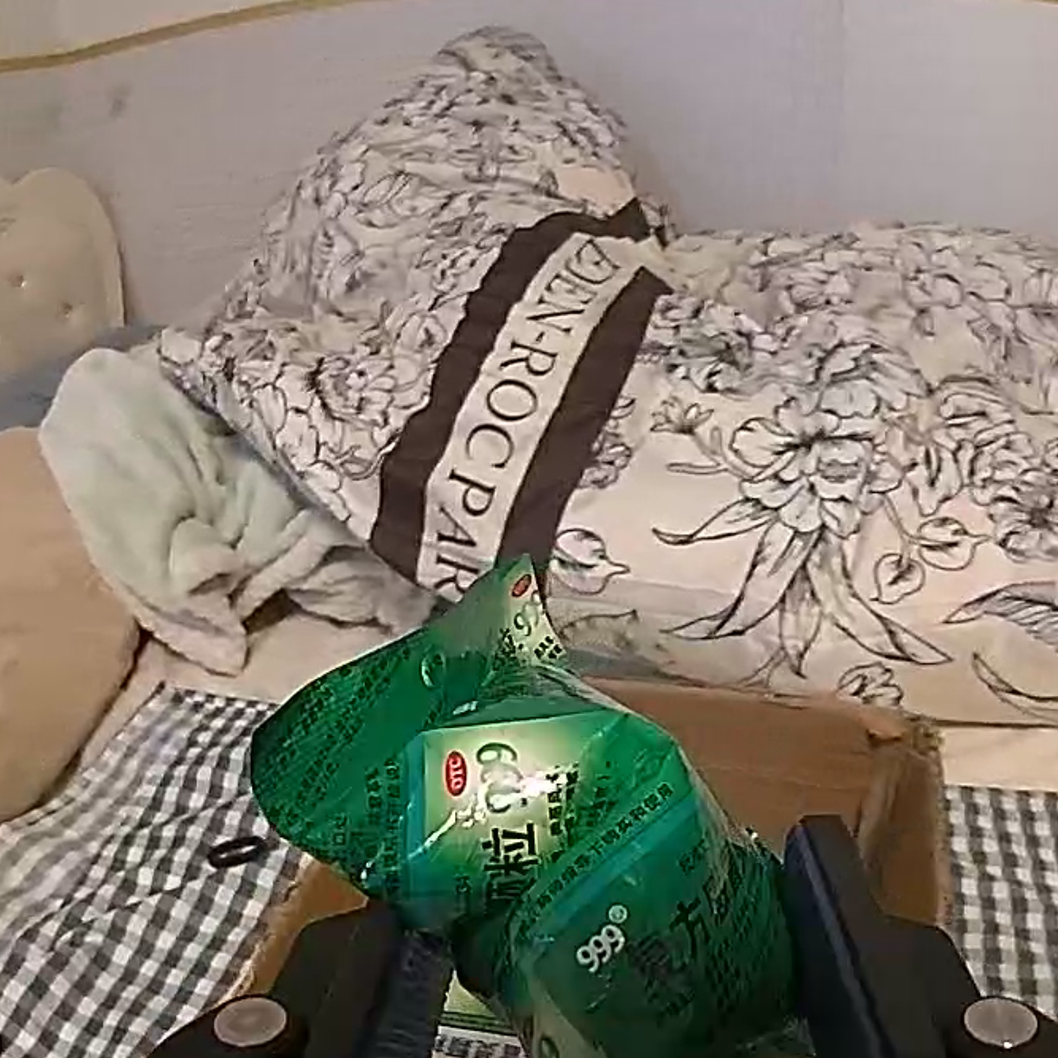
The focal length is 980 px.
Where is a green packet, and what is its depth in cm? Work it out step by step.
Location: (529, 819)
Opposite edges: (474, 990), (710, 793)
Size in the image = sqrt((710 - 474)^2 + (990 - 793)^2) = 307 px
Real size: about 3.0 cm
Distance from the camera = focal length * real size / size in the image = 980 * 3.0 / 307 = 9.6 cm
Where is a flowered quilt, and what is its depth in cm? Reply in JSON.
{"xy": [969, 475], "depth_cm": 63.8}
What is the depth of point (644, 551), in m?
0.623
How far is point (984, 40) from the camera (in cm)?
106.3
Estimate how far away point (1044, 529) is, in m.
0.617
